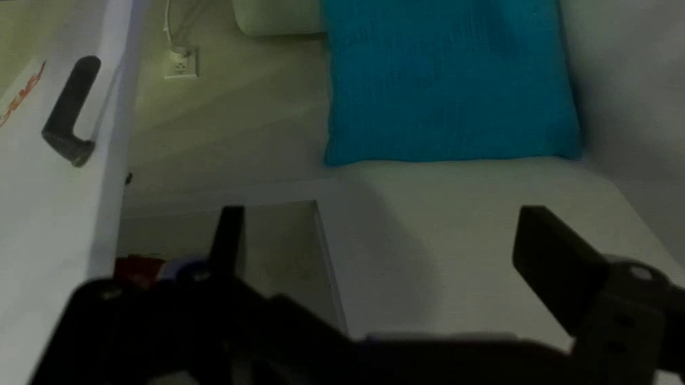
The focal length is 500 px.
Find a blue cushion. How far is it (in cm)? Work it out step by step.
Position in the image: (445, 44)
Endpoints: (328, 43), (562, 37)
Size in pixels = sqrt((562 - 328)^2 + (43 - 37)^2) = 234 px
True size: about 44.9 cm
Depth = focal length * true size / size in pixels = 500 * 44.9 / 234 = 95.9 cm
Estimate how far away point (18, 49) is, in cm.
105.8
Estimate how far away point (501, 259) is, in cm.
76.4
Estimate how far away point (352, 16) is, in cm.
91.7
